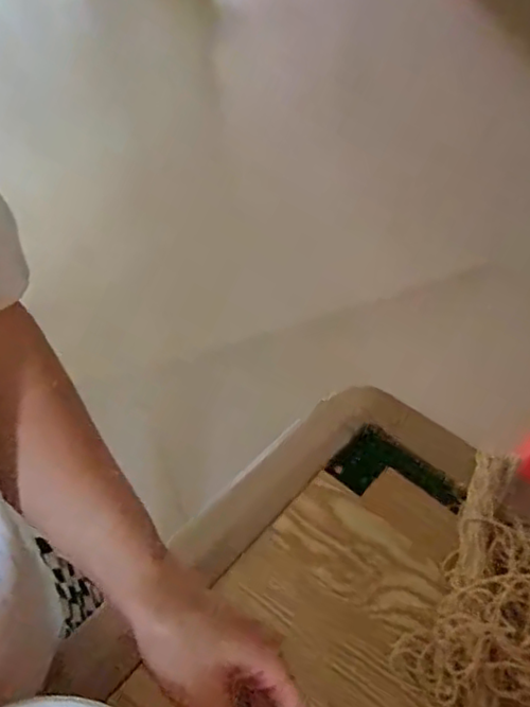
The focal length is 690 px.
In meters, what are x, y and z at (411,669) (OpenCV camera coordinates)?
(0.112, 0.241, 0.502)

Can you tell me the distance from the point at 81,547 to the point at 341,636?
260mm

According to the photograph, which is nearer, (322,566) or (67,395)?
(67,395)

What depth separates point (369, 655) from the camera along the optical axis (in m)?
0.515

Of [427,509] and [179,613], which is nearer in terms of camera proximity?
[179,613]

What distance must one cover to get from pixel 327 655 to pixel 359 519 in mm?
116

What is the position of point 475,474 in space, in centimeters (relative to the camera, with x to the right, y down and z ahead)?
(18.9, 11.0, 61.1)

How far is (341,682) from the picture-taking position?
506 mm

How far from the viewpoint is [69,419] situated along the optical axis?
39.4cm

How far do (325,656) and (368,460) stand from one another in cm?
18.8

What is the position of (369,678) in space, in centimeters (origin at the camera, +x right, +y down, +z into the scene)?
(8.1, 25.0, 50.5)

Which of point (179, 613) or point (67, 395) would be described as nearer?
point (179, 613)

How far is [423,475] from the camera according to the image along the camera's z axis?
2.047 ft

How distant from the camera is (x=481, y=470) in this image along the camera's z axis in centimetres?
61.4

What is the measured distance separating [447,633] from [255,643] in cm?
21.8

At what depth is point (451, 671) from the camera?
49.4cm

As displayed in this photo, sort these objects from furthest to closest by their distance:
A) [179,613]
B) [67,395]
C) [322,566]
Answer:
1. [322,566]
2. [67,395]
3. [179,613]

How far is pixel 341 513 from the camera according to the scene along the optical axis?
58.2 centimetres

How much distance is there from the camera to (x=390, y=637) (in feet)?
1.698

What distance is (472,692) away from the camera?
0.483 m

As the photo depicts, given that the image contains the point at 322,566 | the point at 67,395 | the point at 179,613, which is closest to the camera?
the point at 179,613

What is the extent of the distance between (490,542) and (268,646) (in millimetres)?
259
